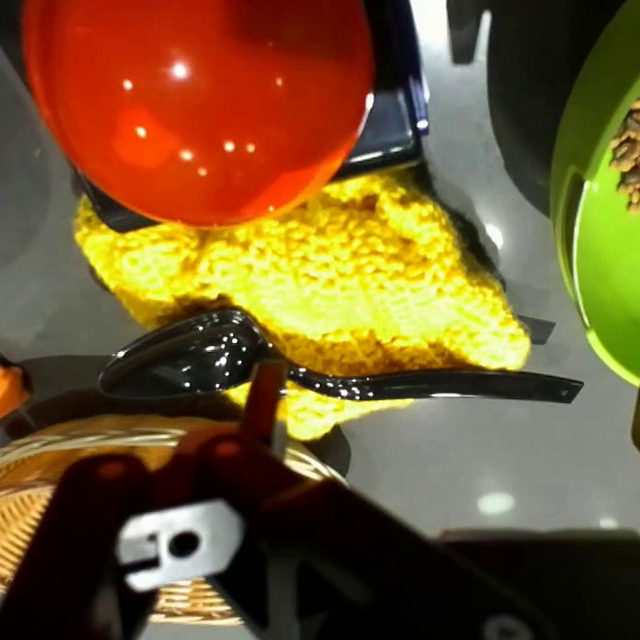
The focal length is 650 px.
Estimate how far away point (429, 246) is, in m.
0.256
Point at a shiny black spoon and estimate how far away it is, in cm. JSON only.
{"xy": [195, 356], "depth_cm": 29.1}
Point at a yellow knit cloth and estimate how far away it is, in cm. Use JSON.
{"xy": [348, 272], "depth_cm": 25.2}
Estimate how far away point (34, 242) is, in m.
0.307
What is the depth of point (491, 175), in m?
0.288
